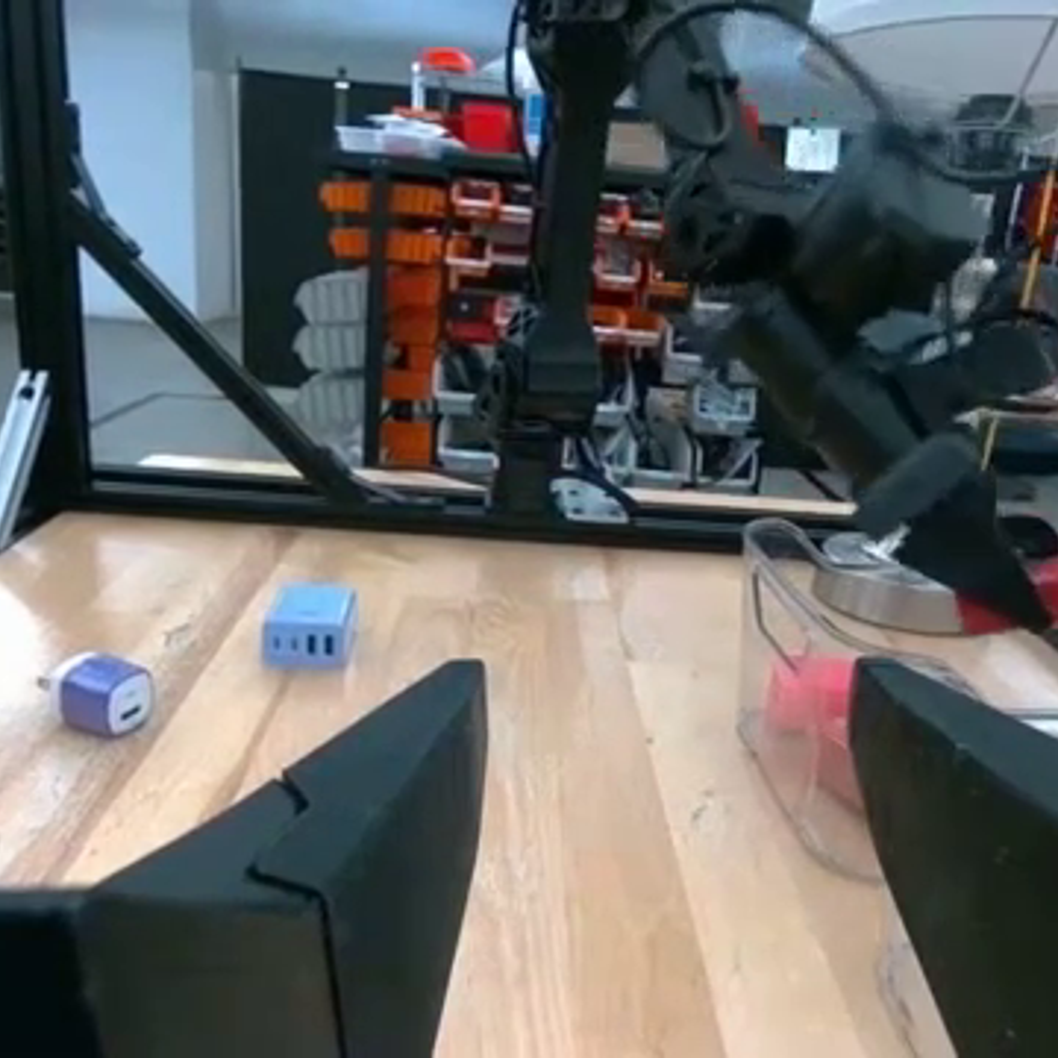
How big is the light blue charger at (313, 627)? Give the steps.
Actual span ≈ 5.0 cm
Opposite edges: (263, 627), (357, 627)
Span in the image = 357 − 263 = 94 px
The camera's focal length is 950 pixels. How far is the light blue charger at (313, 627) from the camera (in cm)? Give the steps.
Depth = focal length × actual span ÷ span in the image = 950 × 5.0 ÷ 94 = 50.5 cm
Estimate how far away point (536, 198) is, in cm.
67.4
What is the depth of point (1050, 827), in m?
0.068
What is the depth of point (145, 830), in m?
0.377
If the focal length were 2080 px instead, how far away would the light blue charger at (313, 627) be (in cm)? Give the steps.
Depth = focal length × actual span ÷ span in the image = 2080 × 5.0 ÷ 94 = 110.6 cm
